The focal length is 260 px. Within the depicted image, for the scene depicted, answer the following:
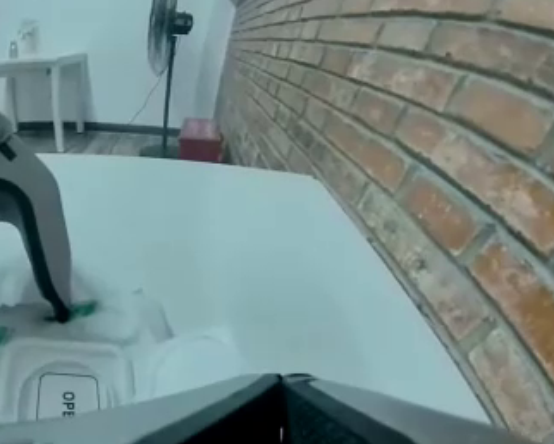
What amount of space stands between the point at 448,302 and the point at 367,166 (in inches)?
8.88

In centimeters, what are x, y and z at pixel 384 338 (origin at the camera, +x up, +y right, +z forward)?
(-11.3, 10.5, 22.6)

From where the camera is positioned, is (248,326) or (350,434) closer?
(350,434)

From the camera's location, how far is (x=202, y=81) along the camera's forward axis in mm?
2241

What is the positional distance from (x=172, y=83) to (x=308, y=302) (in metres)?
2.566

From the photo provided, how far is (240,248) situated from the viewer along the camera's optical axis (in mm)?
283

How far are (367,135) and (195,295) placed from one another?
333 mm

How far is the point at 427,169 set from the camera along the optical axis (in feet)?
0.904

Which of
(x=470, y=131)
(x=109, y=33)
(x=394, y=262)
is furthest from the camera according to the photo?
(x=109, y=33)

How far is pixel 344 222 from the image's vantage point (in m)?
0.386

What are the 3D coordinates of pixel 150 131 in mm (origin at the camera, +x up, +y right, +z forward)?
(853, -1176, 2244)

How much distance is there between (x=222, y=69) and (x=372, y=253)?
2.361 metres

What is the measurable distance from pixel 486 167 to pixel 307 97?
462mm

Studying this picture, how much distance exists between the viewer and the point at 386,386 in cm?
18.5

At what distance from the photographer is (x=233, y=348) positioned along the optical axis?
0.610 ft

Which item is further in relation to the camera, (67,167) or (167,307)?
(67,167)

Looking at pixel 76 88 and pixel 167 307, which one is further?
pixel 76 88

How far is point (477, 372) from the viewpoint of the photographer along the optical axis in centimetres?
19.0

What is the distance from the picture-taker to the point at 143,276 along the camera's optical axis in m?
0.221

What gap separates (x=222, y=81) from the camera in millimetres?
2028

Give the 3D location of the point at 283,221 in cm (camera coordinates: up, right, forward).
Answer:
(0.1, 0.8, 34.7)

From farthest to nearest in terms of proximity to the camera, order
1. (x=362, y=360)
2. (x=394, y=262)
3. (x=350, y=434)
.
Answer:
1. (x=394, y=262)
2. (x=362, y=360)
3. (x=350, y=434)

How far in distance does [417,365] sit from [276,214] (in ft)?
0.824
